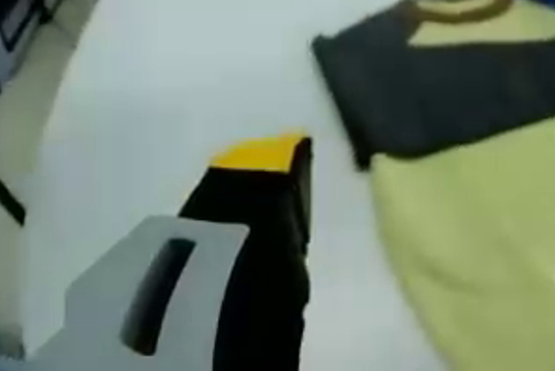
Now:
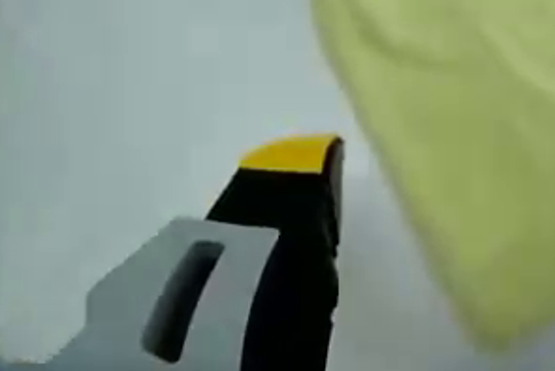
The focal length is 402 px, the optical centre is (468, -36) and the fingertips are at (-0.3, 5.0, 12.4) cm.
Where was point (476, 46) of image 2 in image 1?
[525, 272]
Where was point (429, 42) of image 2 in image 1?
[488, 279]
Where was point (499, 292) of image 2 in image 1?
out of view
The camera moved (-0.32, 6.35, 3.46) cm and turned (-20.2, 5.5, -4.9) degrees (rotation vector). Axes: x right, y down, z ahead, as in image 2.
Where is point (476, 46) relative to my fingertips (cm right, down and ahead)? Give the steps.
Match in image 1: (525, 272)
Lens distortion: too large to triangulate
Depth by eye: about 19.5 cm
Right of the camera = (x - centre x) * depth / focal length = (476 - 468) * 19.5 / 402 = 0.4 cm
Down from the camera = (y - centre y) * depth / focal length = (46 - (-36)) * 19.5 / 402 = 4.0 cm
From the fingertips = (right, down, depth) - fingertips = (0.4, 4.0, 19.5) - (-0.3, 5.0, 12.4) = (0.7, -1.0, 7.1) cm
Is that point where the fingertips would close? no
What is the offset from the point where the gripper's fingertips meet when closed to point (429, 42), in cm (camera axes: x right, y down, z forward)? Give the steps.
Match in image 1: (488, 279)
Lens distortion: too large to triangulate
Depth by eye: about 19.1 cm
Right of the camera = (x - centre x) * depth / focal length = (429 - 468) * 19.1 / 402 = -1.9 cm
Down from the camera = (y - centre y) * depth / focal length = (42 - (-36)) * 19.1 / 402 = 3.7 cm
From the fingertips = (right, down, depth) - fingertips = (-1.9, 3.7, 19.1) - (-0.3, 5.0, 12.4) = (-1.6, -1.3, 6.7) cm
Is that point where the fingertips would close? no
